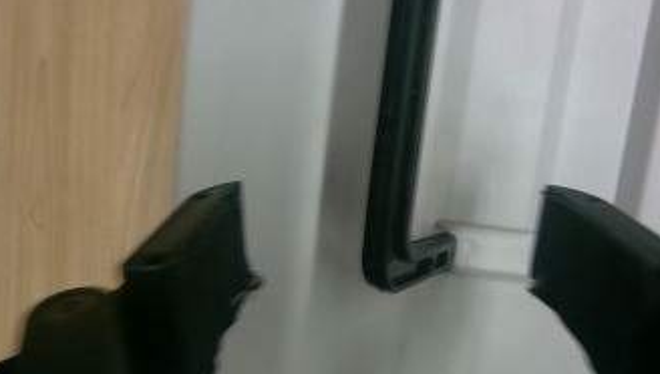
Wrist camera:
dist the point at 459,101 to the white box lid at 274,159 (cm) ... 6.0
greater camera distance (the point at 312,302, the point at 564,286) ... point at 312,302
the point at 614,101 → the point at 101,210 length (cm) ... 29.6
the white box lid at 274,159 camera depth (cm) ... 13.6
